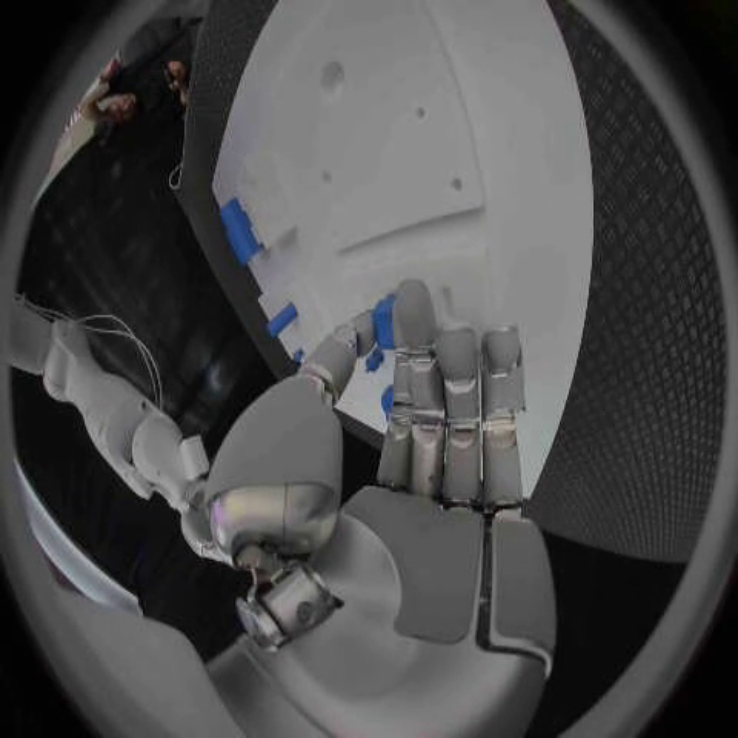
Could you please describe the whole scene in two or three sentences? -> A grey robotic hand with jointed fingers reaches over a pale, light-coloured surface with several blue pieces near its edge. Another robot arm is visible at the left, and dark mesh-like material lies to the right. A couple of people appear in the background at the upper left.
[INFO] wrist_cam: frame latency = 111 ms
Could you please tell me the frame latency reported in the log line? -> The reported frame latency is 111 ms.
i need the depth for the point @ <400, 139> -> 2.9 inches
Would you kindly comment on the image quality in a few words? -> Slightly blurry, with fisheye distortion and dark edges.
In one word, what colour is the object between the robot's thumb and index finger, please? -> Blue
